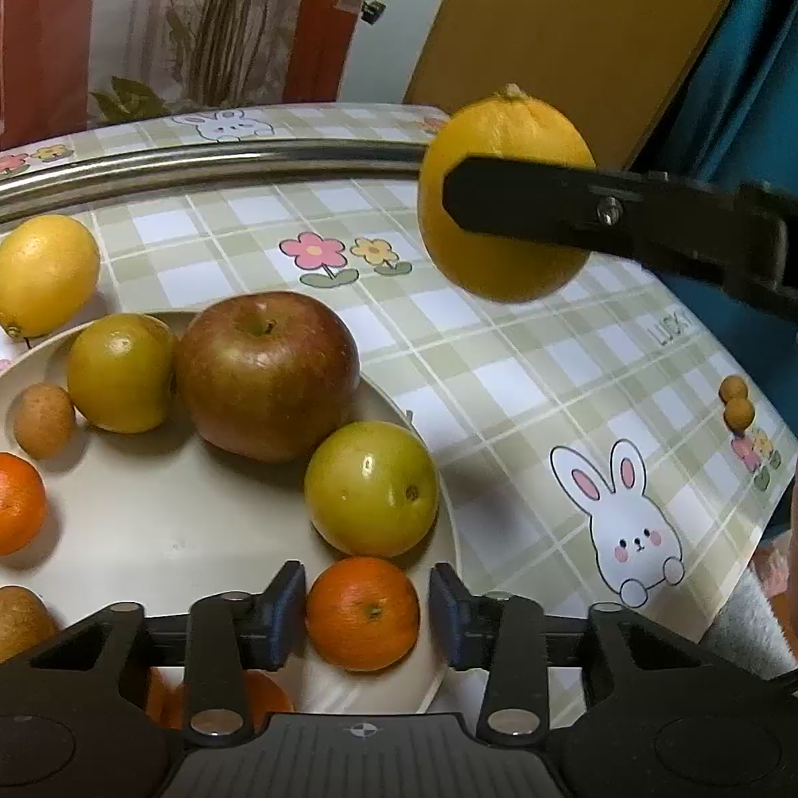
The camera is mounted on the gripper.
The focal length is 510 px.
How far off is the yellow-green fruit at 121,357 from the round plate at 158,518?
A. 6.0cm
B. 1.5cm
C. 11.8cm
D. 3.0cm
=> A. 6.0cm
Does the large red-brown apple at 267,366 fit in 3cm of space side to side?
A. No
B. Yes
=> A. No
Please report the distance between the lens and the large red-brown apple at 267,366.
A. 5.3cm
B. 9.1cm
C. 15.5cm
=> C. 15.5cm
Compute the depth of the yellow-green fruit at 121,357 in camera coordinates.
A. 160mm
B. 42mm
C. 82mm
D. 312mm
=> A. 160mm
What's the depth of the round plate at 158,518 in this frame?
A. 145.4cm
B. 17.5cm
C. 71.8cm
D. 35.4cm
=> B. 17.5cm
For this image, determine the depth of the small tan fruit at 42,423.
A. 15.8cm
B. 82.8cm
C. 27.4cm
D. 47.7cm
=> A. 15.8cm
